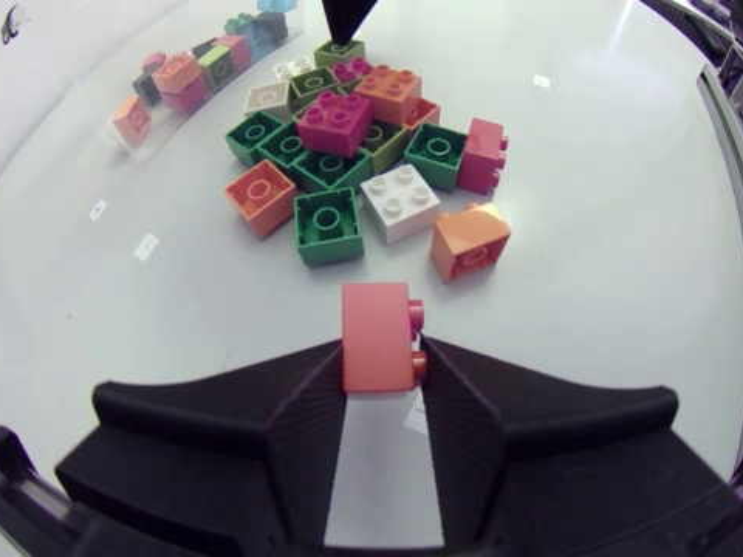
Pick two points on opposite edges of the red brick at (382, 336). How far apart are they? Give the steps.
Actual span ~ 3.0 cm
Edge pixels: (381, 284), (385, 392)
Span in pixels = sqrt((385 - 381)**2 + (392 - 284)**2) = 108 px
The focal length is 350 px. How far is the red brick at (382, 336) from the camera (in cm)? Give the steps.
Distance = focal length * actual span / span in pixels = 350 * 3.0 / 108 = 9.7 cm
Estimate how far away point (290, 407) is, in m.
0.051
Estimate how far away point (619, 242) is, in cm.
18.4
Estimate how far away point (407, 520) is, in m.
0.121
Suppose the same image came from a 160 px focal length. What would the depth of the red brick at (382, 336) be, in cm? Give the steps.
Distance = focal length * actual span / span in pixels = 160 * 3.0 / 108 = 4.4 cm
